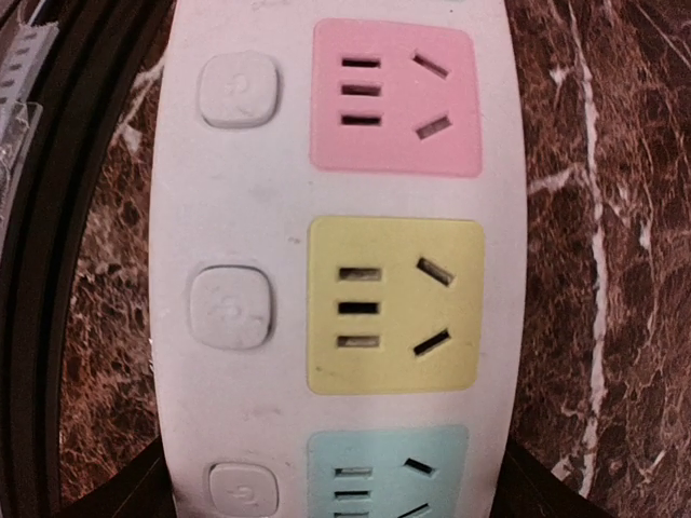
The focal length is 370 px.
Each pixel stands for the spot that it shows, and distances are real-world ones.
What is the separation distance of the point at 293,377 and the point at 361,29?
70 mm

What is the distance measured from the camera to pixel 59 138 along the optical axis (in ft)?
0.44

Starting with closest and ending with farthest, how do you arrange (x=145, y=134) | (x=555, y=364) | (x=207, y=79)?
(x=207, y=79) → (x=555, y=364) → (x=145, y=134)

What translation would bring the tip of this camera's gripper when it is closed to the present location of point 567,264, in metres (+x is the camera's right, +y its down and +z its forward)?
(0.079, -0.050, 0.017)

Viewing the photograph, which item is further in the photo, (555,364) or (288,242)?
(555,364)

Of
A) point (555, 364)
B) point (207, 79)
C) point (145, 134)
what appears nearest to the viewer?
point (207, 79)

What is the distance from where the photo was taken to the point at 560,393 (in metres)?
0.11

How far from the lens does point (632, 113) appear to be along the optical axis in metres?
0.11

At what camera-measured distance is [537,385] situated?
108 millimetres

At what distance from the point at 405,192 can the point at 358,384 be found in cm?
3.7

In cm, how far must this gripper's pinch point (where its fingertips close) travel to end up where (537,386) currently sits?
7.0

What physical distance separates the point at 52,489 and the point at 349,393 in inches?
7.02

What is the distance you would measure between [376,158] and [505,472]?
76 mm

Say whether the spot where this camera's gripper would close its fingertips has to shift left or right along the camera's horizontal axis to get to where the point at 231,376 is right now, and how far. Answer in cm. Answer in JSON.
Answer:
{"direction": "left", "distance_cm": 2.0}

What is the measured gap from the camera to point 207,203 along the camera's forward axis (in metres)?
0.07

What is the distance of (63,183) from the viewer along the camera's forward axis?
0.13m

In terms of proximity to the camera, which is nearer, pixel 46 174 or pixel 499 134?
pixel 499 134

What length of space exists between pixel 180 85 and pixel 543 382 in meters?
0.14

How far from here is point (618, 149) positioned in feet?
0.36

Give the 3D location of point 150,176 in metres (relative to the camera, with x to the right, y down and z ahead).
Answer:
(-0.070, -0.032, 0.127)

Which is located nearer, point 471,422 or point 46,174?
point 471,422

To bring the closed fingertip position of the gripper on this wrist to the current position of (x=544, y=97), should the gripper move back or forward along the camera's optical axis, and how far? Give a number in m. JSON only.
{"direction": "forward", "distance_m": 0.021}

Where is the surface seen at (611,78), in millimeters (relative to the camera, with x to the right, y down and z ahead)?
(116, -76, 112)

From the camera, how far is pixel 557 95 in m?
0.12

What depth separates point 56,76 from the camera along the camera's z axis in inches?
5.43

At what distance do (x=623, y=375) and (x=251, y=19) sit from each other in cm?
16.0

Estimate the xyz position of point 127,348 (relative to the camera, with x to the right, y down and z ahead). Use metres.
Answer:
(-0.079, 0.033, 0.123)
